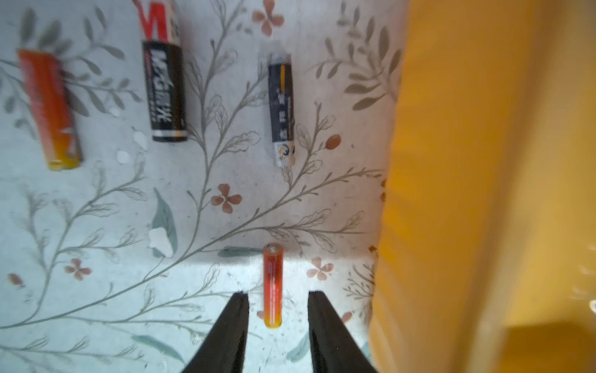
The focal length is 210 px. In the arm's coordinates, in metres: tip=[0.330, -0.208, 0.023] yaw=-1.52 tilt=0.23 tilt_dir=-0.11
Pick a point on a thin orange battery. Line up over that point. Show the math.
Thin orange battery: pixel (272, 286)
Spot straight below the gripper: (283, 274)
Gap right in the picture ≈ -0.006 m
Gap up in the picture ≈ -0.002 m
Picture right, in the arm's axes = (cos(yaw), sin(yaw)) = (cos(-1.52), sin(-1.52)) = (0.051, -0.999)
Picture up, in the arm's axes = (-sin(yaw), cos(yaw)) = (0.999, 0.051)
Move = gap right * picture right + gap up * picture up = -0.006 * (0.051, -0.999) + (-0.002) * (0.999, 0.051) = (-0.002, 0.006) m
New position = tip + move = (0.330, -0.208) + (-0.002, 0.006) = (0.328, -0.202) m
Distance to move = sqrt((-0.002)^2 + 0.006^2) = 0.006 m
Lined up before the move (within 0.02 m)? 0.006 < 0.02, so yes
